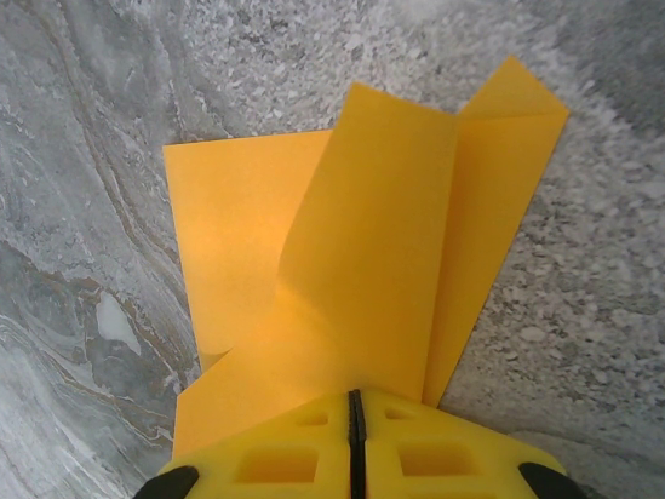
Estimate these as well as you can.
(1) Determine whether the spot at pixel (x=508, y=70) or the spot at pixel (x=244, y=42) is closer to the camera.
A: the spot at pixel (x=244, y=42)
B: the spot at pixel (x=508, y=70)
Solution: B
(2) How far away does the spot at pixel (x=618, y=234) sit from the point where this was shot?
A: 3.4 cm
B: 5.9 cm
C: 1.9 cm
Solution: B
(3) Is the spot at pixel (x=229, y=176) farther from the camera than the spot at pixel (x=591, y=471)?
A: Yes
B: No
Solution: A
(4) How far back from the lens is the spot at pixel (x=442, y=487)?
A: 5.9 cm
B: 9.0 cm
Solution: A
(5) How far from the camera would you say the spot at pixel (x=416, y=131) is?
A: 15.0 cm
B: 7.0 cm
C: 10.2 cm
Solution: B
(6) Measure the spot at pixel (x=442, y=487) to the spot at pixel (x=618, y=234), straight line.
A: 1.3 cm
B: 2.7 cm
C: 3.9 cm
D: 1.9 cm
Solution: C
